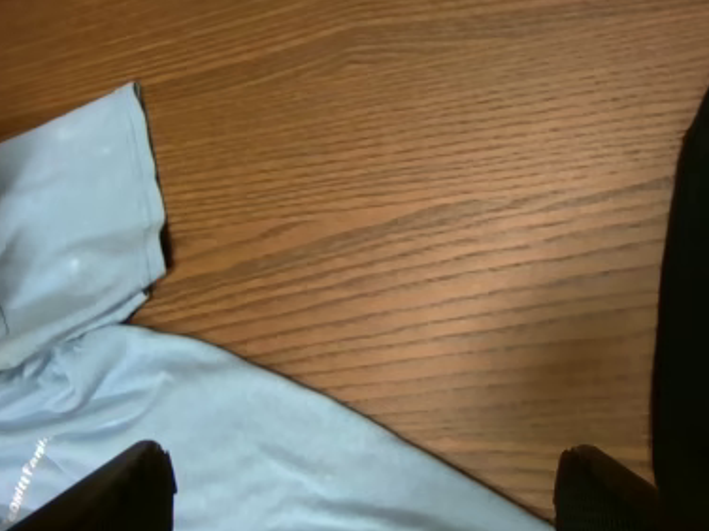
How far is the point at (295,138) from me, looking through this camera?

The depth is 33.7 centimeters.

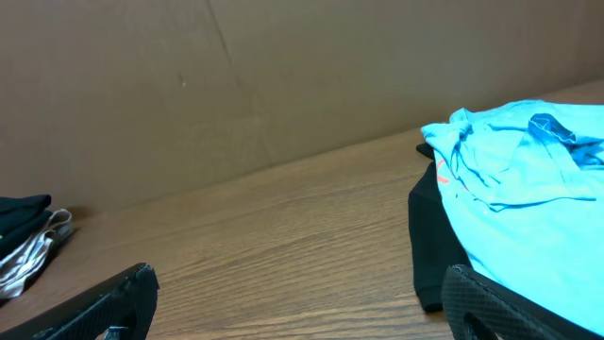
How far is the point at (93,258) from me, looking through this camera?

The depth is 54.1 centimeters.

